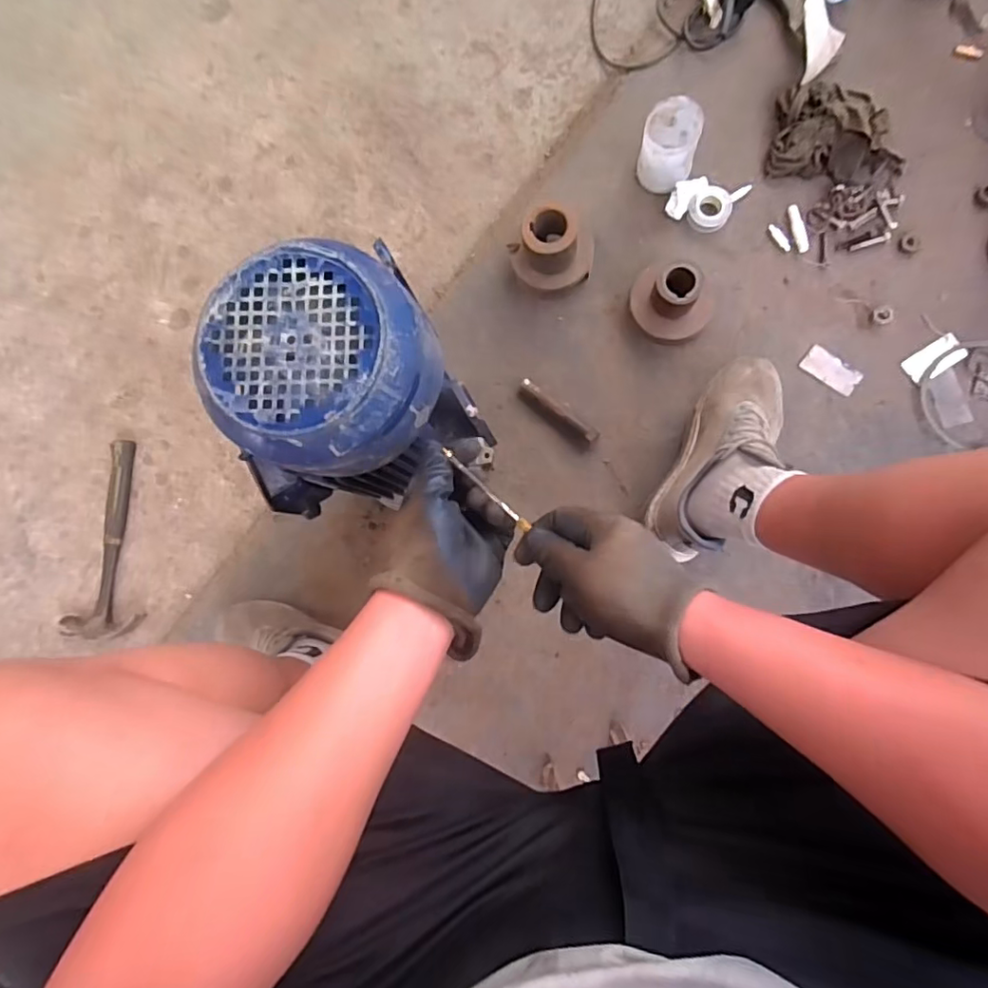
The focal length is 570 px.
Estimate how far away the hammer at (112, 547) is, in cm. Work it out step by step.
Edge pixels: (136, 444), (78, 638)
Real size across the view ≈ 33.5 cm
Size in pixels = √((136 − 78)² + (638 − 444)²) = 202 px
Distance from the camera = focal length × real size ÷ size in pixels = 570 × 33.5 ÷ 202 = 94.5 cm
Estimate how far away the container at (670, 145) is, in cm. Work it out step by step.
Edge pixels: (683, 95), (653, 194)
Real size across the view ≈ 15.3 cm
Size in pixels = √((683 − 653)² + (194 − 95)²) = 103 px
Distance from the camera = focal length × real size ÷ size in pixels = 570 × 15.3 ÷ 103 = 84.7 cm
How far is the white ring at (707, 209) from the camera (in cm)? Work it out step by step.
Edge pixels: (710, 185), (710, 233)
Real size across the view ≈ 7.2 cm
Size in pixels = 233 − 185 = 48 px
Distance from the camera = focal length × real size ÷ size in pixels = 570 × 7.2 ÷ 48 = 85.5 cm
